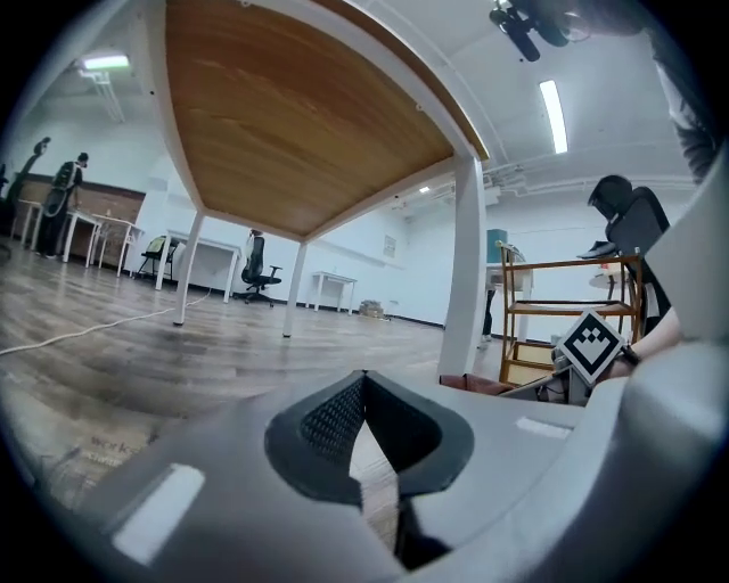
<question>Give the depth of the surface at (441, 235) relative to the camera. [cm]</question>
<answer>411.4 centimetres</answer>
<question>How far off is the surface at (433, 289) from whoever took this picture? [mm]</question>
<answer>4059 millimetres</answer>
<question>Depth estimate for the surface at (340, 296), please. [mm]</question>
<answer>3887 millimetres</answer>
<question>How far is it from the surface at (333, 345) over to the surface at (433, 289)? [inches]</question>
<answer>139.7 inches</answer>
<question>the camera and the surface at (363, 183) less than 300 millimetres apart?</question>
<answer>nope</answer>
